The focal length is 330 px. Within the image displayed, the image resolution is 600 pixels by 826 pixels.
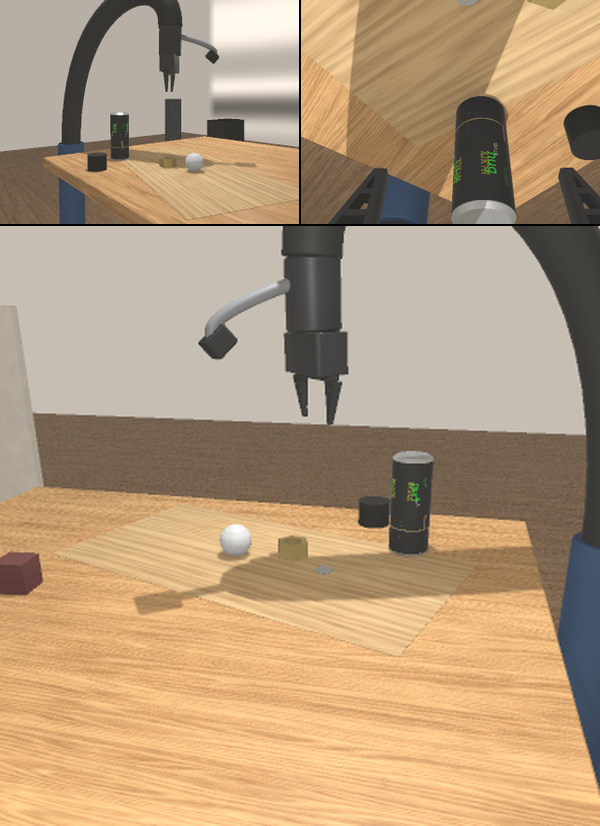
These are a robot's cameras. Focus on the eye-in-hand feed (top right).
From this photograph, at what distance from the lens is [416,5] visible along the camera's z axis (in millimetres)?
288

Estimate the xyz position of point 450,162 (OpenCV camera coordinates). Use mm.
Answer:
(1, 66, 432)

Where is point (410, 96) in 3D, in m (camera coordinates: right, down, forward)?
(-0.043, -0.016, 0.358)

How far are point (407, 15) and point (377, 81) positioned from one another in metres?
0.08

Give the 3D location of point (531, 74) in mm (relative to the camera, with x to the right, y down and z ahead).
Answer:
(81, -38, 331)

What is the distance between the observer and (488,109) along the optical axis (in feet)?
1.09

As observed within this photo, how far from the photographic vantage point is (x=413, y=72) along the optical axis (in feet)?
1.10

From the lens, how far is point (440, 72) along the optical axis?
0.34 meters

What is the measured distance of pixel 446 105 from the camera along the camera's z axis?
36.4cm

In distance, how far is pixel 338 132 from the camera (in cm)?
40.3

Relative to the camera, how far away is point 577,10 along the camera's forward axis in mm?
284

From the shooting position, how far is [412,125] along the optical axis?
38.8 cm

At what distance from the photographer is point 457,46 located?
31.4 centimetres
